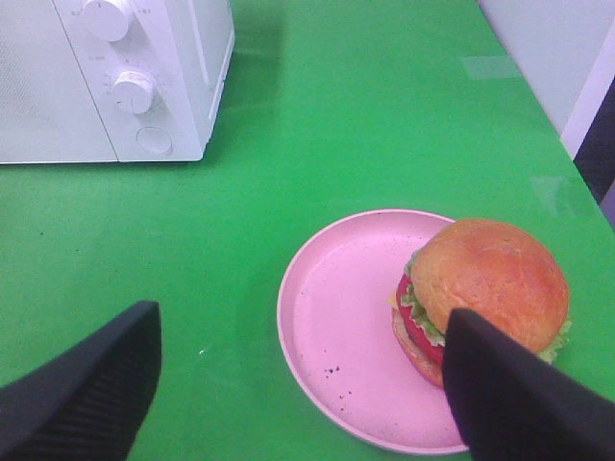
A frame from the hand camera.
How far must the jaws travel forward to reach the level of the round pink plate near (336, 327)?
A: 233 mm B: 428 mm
A
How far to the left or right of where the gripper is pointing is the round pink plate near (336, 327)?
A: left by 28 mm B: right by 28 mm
B
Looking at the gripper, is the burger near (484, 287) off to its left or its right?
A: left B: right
B
